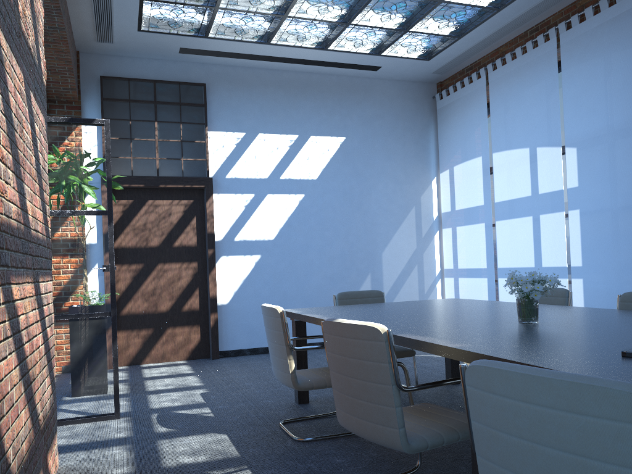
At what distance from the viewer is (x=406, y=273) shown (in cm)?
838

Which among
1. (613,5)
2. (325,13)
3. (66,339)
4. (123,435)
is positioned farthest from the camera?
(325,13)

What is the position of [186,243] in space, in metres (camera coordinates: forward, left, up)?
(7.34, 1.74, 0.21)

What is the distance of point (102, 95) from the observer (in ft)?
22.7

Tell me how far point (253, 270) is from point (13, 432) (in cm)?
552

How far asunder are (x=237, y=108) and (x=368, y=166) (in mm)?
2107

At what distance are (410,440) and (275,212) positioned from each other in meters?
5.59

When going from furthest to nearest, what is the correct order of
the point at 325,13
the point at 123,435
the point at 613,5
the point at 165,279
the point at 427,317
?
the point at 165,279 > the point at 325,13 > the point at 613,5 > the point at 123,435 > the point at 427,317

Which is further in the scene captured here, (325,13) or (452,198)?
(452,198)

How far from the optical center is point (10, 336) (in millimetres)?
2088

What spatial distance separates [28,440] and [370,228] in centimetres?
628

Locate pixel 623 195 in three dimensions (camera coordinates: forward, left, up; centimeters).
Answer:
(543, -305, 63)

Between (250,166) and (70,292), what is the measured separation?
12.2 ft

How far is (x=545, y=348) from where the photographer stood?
2.20 metres

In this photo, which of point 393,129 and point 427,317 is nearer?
point 427,317

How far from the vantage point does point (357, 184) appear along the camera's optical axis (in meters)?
8.14

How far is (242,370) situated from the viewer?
640cm

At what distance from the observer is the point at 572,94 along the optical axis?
5.99 m

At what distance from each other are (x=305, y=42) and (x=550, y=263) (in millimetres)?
4034

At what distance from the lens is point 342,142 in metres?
8.08

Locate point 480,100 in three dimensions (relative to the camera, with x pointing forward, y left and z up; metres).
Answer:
(7.50, -2.26, 2.18)

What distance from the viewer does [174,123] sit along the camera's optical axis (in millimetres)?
7229

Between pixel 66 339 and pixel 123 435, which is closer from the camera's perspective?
pixel 123 435
